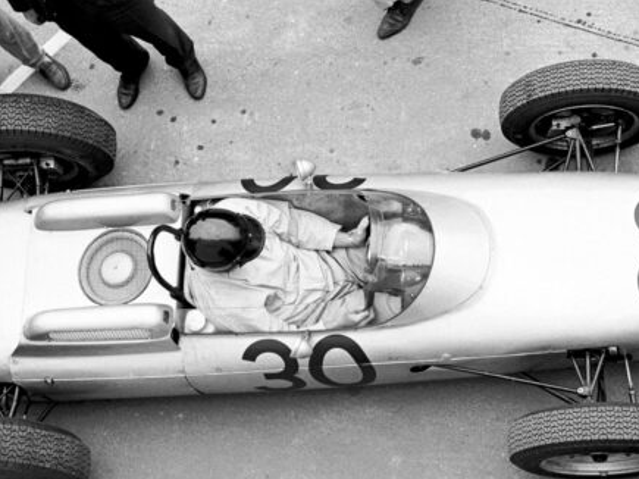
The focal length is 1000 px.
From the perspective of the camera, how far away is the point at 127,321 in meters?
4.44

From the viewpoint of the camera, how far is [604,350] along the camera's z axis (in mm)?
4445

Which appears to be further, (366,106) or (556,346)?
(366,106)

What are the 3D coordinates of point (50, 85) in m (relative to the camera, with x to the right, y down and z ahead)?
(-1.64, -0.94, 6.16)

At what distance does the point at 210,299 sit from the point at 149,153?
1.76 metres

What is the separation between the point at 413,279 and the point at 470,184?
0.58 meters

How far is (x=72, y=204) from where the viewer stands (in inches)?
184

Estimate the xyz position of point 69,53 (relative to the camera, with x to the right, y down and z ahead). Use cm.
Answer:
(-155, -115, 624)

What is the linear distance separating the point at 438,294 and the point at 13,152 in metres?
2.36

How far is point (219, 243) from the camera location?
13.2 ft

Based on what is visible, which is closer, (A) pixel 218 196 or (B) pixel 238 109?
(A) pixel 218 196

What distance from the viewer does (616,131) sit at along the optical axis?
509 cm

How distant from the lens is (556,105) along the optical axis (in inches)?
190

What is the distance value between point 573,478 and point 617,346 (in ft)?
2.22

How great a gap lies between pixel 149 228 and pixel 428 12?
2.32 metres

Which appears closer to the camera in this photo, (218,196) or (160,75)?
(218,196)

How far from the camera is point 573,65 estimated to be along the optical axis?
189 inches

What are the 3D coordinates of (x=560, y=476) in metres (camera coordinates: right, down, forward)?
(1.12, 1.10, 4.64)

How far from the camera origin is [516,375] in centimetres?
495

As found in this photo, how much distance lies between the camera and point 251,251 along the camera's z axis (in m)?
4.12

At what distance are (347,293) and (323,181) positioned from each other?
59 cm
